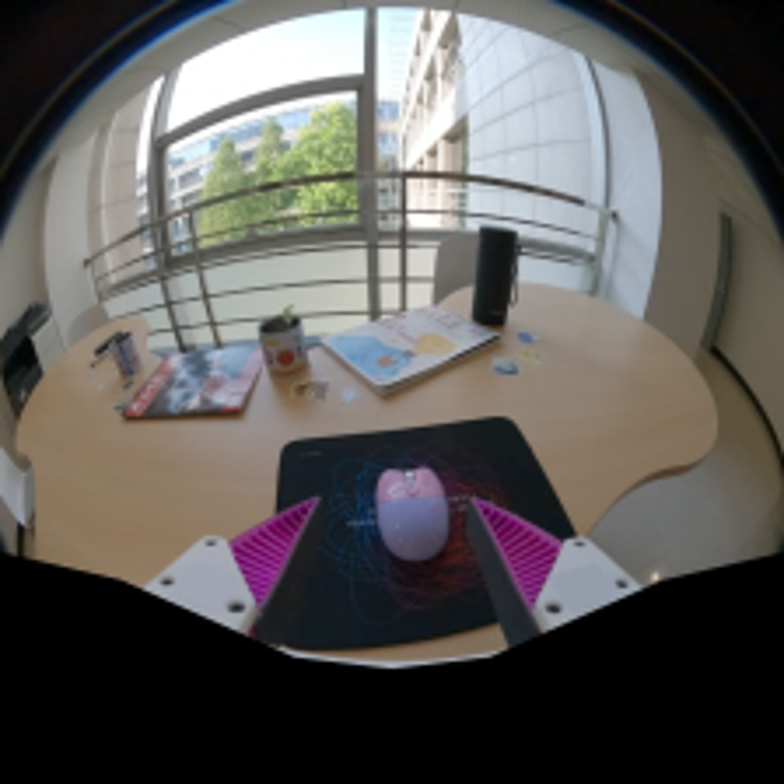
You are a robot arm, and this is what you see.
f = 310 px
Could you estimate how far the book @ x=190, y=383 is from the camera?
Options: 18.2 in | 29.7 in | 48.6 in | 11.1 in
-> 18.2 in
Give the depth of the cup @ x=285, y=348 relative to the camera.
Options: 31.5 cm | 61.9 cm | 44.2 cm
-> 44.2 cm
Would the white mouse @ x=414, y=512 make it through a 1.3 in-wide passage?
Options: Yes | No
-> No
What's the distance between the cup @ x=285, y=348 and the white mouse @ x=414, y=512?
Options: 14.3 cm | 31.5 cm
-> 31.5 cm
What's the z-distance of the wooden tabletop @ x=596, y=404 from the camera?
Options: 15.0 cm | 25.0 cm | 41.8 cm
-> 41.8 cm
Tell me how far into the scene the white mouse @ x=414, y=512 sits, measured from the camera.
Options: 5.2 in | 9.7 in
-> 9.7 in
